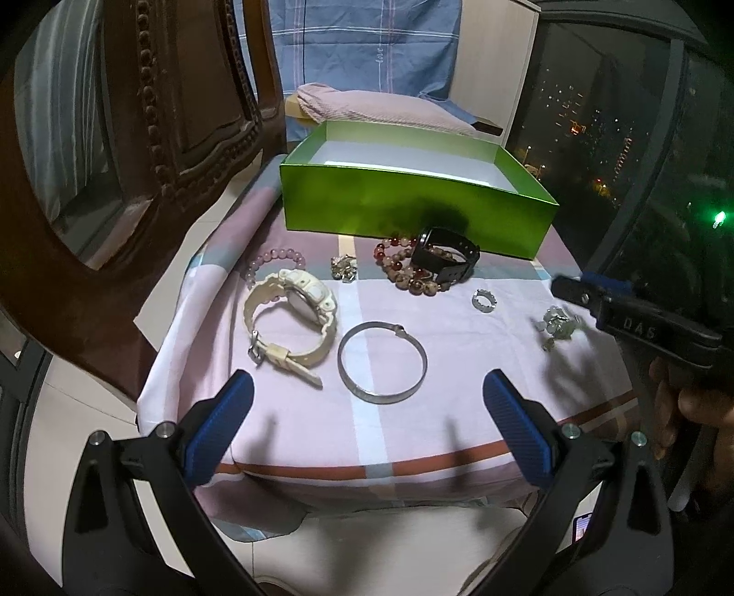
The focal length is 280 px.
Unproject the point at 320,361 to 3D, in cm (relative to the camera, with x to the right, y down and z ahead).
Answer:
(-3.0, 4.6, 17.7)

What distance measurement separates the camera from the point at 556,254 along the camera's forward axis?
0.29 meters

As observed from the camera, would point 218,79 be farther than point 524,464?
Yes

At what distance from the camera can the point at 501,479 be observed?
13.5cm

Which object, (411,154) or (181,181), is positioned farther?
(411,154)

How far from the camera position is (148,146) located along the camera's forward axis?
11.2 cm

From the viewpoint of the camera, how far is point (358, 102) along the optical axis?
1.533 ft

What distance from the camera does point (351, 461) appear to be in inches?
5.26

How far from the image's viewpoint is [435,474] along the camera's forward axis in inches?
5.22

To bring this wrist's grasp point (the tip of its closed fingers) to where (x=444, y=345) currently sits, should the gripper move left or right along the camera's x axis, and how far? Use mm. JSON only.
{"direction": "right", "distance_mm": 55}

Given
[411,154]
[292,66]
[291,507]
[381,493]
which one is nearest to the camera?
[381,493]

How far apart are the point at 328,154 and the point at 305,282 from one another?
0.30 m

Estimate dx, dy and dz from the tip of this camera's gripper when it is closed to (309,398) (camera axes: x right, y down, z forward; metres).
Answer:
(-0.034, 0.030, 0.028)

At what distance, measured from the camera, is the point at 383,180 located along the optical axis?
9.07 inches

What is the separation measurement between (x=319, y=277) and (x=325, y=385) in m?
0.10

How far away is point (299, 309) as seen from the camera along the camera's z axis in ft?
0.64

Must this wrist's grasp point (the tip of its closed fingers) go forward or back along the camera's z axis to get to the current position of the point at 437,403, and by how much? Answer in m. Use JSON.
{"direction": "forward", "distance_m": 0.032}

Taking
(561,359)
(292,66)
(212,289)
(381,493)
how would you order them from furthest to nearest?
(292,66) → (561,359) → (212,289) → (381,493)

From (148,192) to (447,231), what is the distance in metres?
0.24

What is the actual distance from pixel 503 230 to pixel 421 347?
15.4cm

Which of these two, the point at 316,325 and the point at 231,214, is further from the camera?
the point at 231,214

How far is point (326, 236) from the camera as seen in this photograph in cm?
27.2

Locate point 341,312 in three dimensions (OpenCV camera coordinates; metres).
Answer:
(-0.019, 0.016, 0.207)

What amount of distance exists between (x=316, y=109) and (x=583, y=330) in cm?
53.4

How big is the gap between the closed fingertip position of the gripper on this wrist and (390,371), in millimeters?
51

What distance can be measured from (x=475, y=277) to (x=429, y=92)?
0.99m

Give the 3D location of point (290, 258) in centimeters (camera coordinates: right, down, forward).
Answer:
(-6.8, -2.9, 24.3)
